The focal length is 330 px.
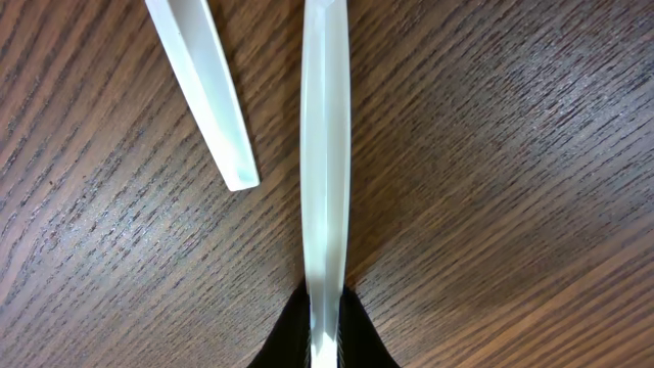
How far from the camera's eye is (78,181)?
0.266 feet

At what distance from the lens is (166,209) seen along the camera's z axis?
84mm

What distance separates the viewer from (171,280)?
0.093m

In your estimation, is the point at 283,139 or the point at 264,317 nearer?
the point at 283,139

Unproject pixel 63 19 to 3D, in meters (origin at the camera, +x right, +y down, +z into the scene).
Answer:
(-0.054, -0.034, 0.068)

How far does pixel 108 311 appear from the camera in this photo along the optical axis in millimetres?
97

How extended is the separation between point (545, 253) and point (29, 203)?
137 millimetres

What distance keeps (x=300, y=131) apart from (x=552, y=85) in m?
0.058

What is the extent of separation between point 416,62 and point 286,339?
0.208 feet

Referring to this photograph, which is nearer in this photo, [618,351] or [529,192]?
[529,192]

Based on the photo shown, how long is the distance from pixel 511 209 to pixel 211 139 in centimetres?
7.7

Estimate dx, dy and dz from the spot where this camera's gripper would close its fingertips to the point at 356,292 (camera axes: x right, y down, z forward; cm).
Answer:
(0.9, -0.3, 0.0)

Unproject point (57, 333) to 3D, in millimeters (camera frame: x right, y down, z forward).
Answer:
(-81, 46, 100)

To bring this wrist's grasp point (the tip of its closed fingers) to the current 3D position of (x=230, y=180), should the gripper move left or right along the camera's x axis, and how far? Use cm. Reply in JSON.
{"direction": "left", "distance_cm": 2.2}

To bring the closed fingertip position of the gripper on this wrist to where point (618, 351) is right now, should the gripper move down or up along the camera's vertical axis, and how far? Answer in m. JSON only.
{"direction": "down", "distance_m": 0.019}

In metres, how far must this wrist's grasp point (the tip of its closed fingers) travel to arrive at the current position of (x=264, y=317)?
0.019

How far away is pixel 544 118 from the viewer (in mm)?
77

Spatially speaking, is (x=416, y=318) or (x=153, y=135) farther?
(x=416, y=318)

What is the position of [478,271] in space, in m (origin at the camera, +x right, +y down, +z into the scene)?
(0.044, 0.025, 0.093)

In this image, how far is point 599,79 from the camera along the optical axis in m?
0.073

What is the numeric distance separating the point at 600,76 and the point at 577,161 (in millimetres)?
20

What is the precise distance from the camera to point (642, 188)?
0.274ft

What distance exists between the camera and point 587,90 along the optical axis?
0.244 ft

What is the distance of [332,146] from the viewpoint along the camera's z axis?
0.077 meters
